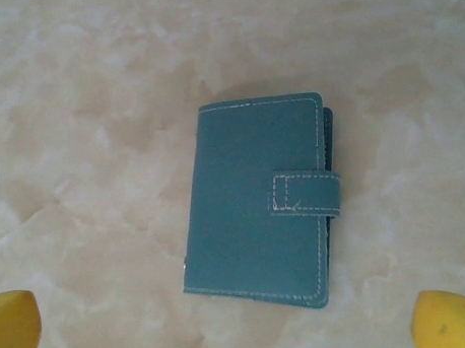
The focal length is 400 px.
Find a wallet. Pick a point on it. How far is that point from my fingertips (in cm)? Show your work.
Where the fingertips would meet: at (227, 311), depth ≈ 9.3 cm
Wallet: at (266, 187), depth ≈ 20.4 cm
Ahead = object depth - fingertip depth = 20.4 - 9.3 = 11.1 cm
Right of the fingertips ≈ 2.1 cm
Down from the fingertips ≈ -2.2 cm
Straight-line distance = sqrt(ahead^2 + right^2 + down^2) = sqrt(11.1^2 + 2.1^2 + (-2.2)^2) = 11.5 cm
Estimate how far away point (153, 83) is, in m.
0.264
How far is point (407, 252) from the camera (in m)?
0.199
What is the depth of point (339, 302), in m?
0.202
